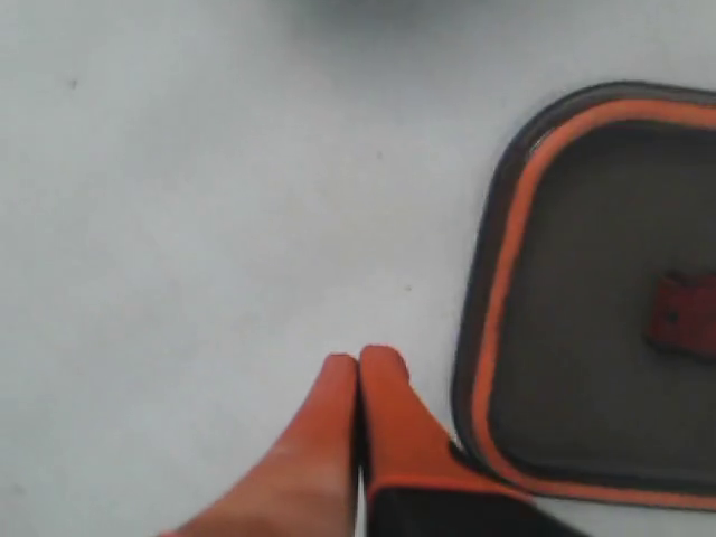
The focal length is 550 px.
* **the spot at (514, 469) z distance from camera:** 21.3 cm
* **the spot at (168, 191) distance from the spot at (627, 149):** 16.4 cm
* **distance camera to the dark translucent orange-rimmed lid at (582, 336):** 21.4 cm
